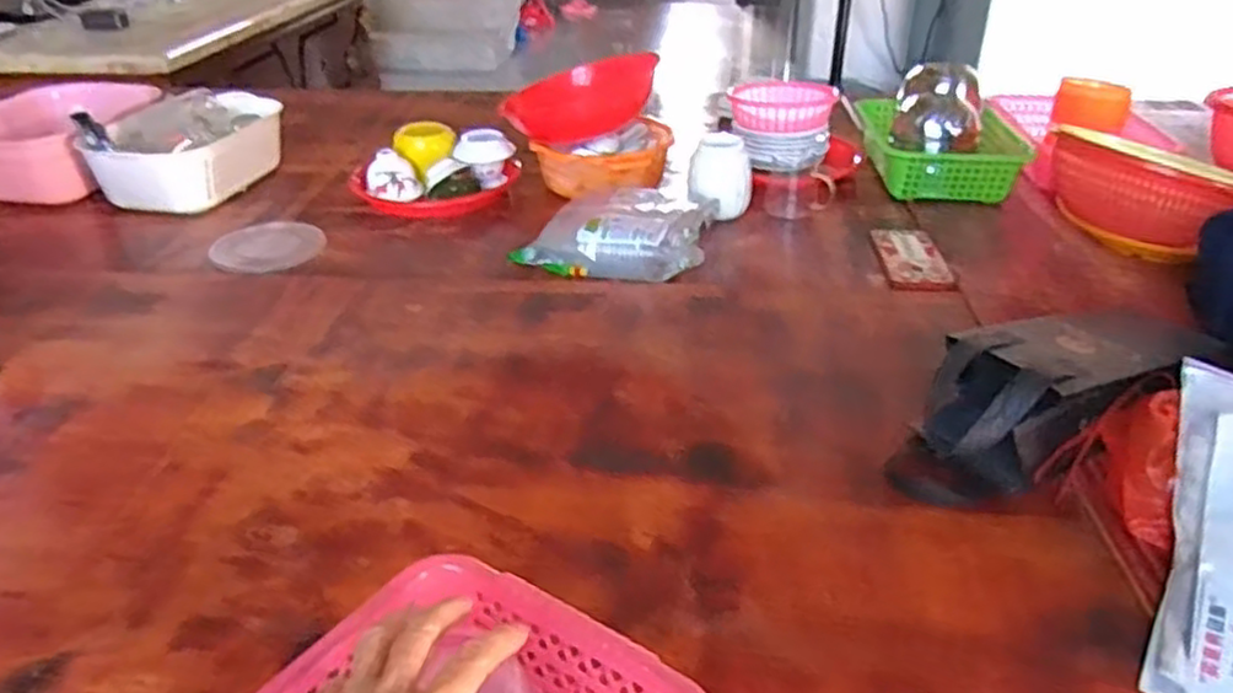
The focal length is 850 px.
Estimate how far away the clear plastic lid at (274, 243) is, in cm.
115.5
